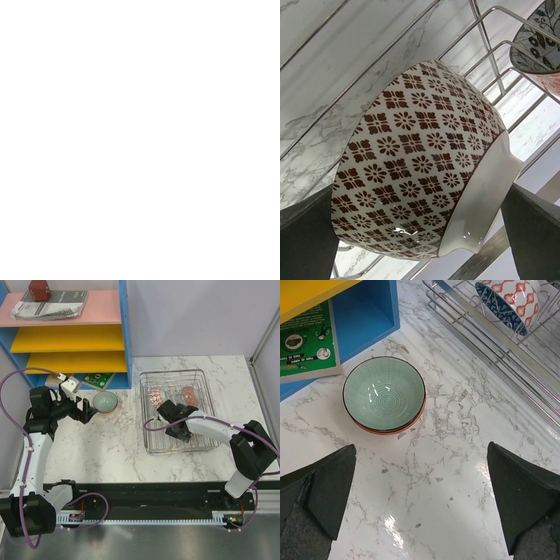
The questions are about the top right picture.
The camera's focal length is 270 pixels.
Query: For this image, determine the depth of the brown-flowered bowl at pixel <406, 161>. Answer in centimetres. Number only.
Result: 9.6
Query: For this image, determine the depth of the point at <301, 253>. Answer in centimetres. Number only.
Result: 9.4
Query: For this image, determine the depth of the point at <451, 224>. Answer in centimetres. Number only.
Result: 10.4
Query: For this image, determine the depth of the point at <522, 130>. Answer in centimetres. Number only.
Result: 37.6
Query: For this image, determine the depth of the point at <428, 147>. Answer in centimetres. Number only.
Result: 9.8
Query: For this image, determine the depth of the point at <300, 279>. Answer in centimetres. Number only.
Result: 9.2
